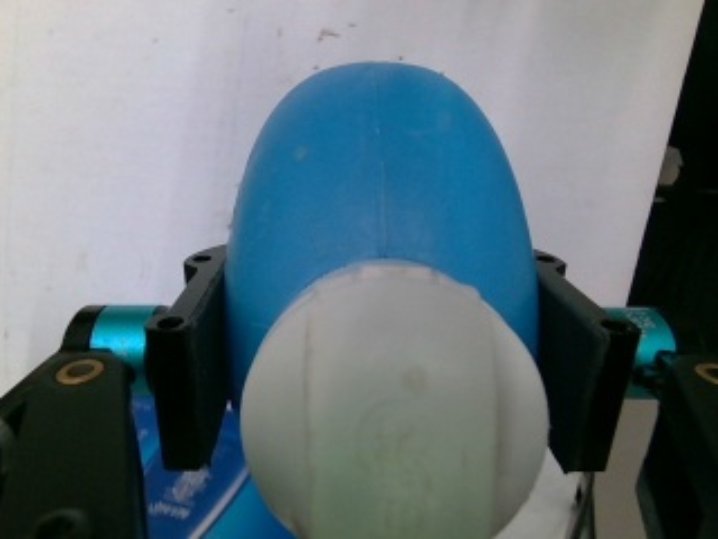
<question>Work out how far the blue bottle seen at (378, 203) is from the spot at (514, 315).</question>
<answer>1.2 inches</answer>
<question>Is the spot at (514, 315) less than 2 inches from the camera?</question>
<answer>no</answer>
<question>Estimate the distance from the camera to the blue bottle seen at (378, 203).</question>
<answer>3.2 inches</answer>
<question>Which is the more faraway one, the spot at (631, 252) or the spot at (582, 367)?</question>
<answer>the spot at (631, 252)</answer>
<question>As seen in the photo, which lies farther from the camera: the spot at (84, 329) or the spot at (373, 46)?</question>
<answer>the spot at (373, 46)</answer>
<question>Guess how far the spot at (72, 79) is from the lens.</question>
<answer>14.0 inches</answer>
<question>Where along the depth axis is the spot at (344, 43), counting from the camera?</question>
<answer>13.5 inches</answer>
<question>Measure how far the spot at (344, 43) and the spot at (373, 46) are from each other.</question>
<answer>0.8 inches</answer>
